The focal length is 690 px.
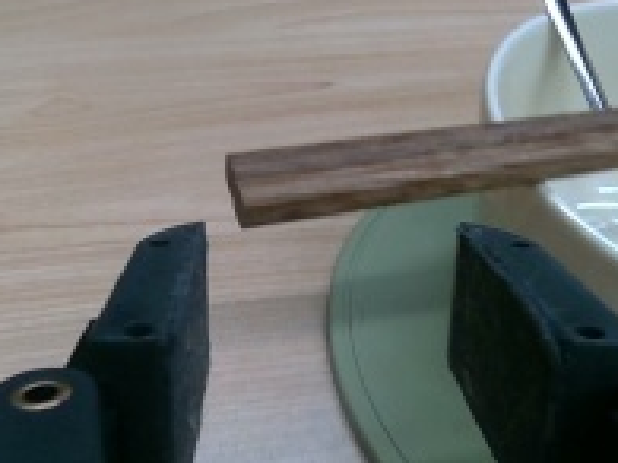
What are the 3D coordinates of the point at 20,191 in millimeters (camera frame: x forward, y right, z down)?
(209, -90, -12)

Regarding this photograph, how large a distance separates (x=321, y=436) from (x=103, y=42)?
19.0 cm

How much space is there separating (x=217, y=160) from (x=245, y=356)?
80mm

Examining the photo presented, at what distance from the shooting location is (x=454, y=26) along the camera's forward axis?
12.39 inches

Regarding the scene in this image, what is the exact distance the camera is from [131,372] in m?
0.071

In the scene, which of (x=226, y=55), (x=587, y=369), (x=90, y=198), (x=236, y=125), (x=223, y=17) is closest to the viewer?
(x=587, y=369)

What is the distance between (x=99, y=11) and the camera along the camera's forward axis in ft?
0.967

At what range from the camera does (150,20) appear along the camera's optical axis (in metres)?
0.293

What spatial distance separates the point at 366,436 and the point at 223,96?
0.479ft

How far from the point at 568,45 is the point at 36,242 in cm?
15.1

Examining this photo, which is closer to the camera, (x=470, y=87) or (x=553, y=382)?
(x=553, y=382)

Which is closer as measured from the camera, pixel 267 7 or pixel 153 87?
pixel 153 87

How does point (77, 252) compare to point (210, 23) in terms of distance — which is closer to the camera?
point (77, 252)

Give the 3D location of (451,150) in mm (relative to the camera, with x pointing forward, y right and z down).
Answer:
(104, 21, -12)

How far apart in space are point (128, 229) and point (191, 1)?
5.84 inches

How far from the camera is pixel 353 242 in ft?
0.667

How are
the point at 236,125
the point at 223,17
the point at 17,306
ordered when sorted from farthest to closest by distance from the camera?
1. the point at 223,17
2. the point at 236,125
3. the point at 17,306

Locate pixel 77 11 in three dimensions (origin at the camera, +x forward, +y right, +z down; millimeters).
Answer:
(293, -100, -95)

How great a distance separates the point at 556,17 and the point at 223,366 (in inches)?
4.65

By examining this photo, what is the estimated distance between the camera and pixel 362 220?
210 mm

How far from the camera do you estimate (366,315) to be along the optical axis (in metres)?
0.183

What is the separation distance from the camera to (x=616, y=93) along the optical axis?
0.194m

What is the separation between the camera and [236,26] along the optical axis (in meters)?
0.296
